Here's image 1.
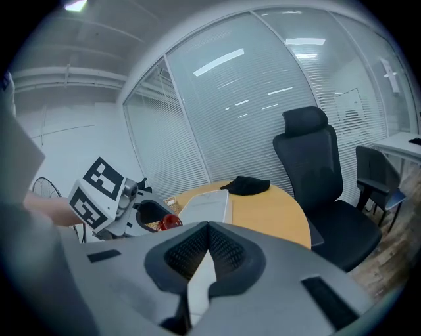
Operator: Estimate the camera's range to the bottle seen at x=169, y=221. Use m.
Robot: about 0.179 m
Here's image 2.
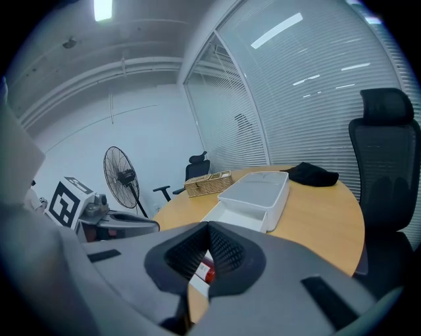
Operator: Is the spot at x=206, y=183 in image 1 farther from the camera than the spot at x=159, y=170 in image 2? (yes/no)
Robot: no
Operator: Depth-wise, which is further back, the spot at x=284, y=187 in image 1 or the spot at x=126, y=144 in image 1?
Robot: the spot at x=126, y=144 in image 1
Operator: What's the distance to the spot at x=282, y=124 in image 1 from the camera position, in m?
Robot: about 0.590 m
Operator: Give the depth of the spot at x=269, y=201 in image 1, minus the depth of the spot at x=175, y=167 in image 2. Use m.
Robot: -1.200 m
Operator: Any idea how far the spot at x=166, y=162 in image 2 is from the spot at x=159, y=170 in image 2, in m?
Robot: about 0.180 m
